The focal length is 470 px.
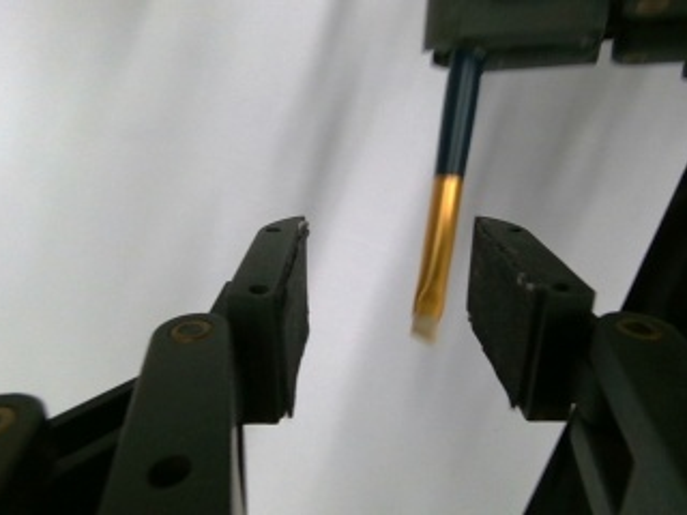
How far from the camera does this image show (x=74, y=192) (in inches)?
7.29

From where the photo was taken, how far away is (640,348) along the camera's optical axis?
0.067 metres

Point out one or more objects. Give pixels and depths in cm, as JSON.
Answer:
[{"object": "brush", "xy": [441, 230], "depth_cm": 10.3}]

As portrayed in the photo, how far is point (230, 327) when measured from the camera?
0.080 metres

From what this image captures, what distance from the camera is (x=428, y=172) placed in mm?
194

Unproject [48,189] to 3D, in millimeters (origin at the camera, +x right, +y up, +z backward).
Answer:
(-114, 26, -184)

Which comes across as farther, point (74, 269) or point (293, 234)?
point (74, 269)

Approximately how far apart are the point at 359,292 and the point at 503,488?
121mm

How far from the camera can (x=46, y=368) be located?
0.641 feet

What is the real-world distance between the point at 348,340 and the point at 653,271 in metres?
0.188

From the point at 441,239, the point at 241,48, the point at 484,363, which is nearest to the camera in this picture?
the point at 441,239

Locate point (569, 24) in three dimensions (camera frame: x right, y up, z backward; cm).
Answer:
(4.8, 4.9, -9.6)

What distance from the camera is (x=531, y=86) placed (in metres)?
0.191

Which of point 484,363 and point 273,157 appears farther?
point 484,363

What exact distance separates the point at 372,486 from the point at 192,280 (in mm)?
125

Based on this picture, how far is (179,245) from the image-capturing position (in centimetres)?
19.1

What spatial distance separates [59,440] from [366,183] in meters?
0.146

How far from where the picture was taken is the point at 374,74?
0.186 meters
